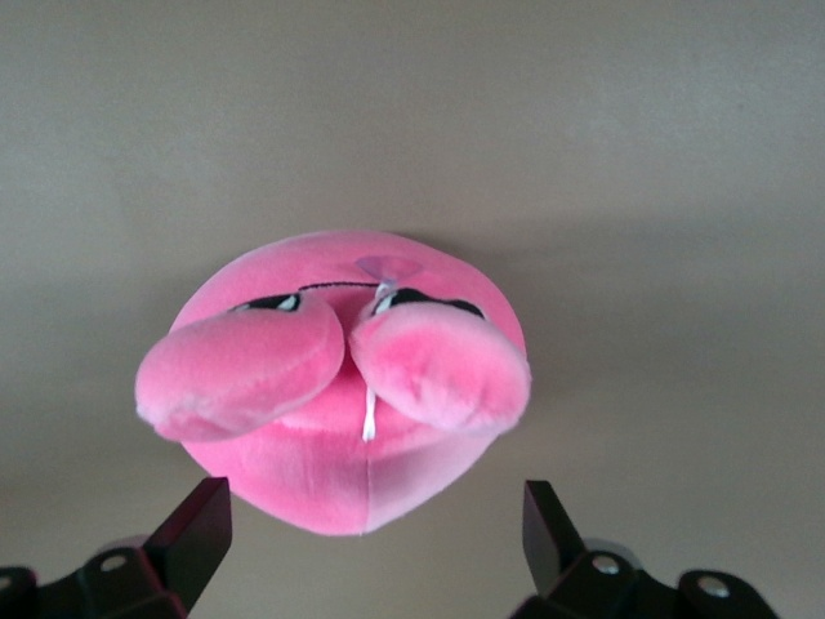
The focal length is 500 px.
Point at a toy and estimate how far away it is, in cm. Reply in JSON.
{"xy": [297, 329], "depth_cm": 13.8}
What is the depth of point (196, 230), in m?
0.308
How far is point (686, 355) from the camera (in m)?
0.344
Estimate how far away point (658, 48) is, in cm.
29.5
